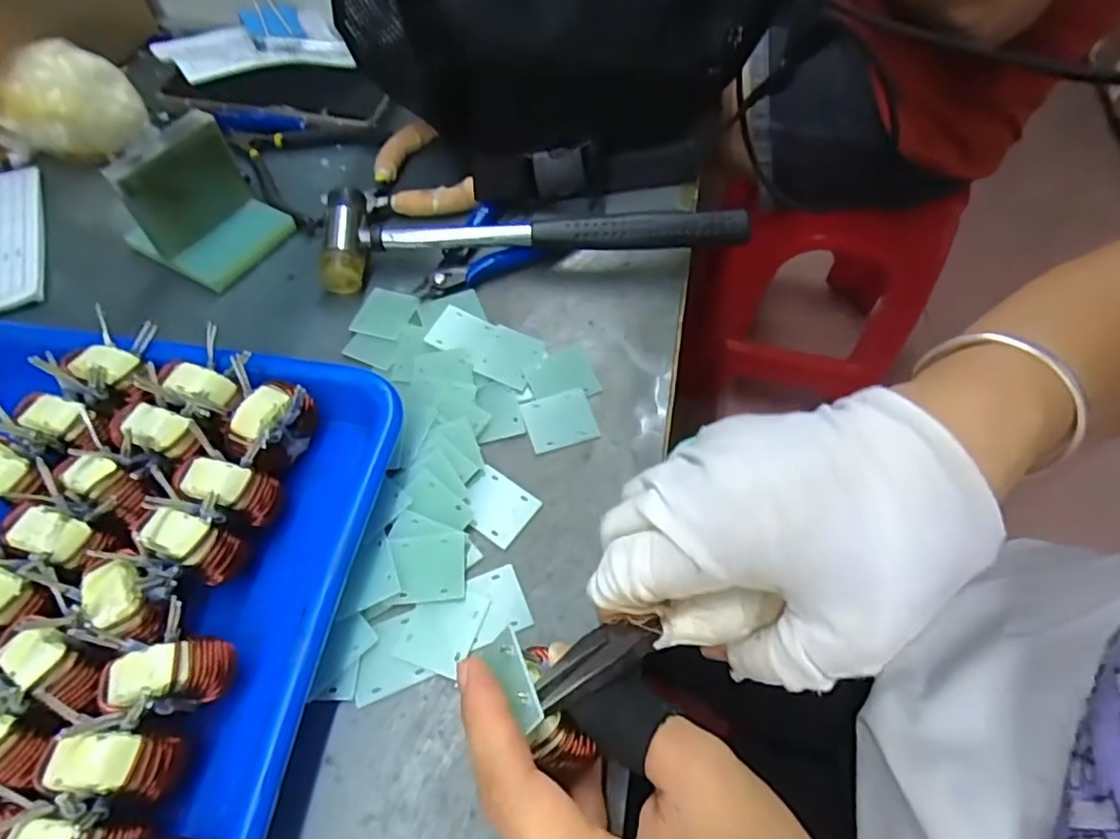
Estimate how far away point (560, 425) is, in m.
0.32
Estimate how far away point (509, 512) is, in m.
0.29
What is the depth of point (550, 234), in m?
0.36
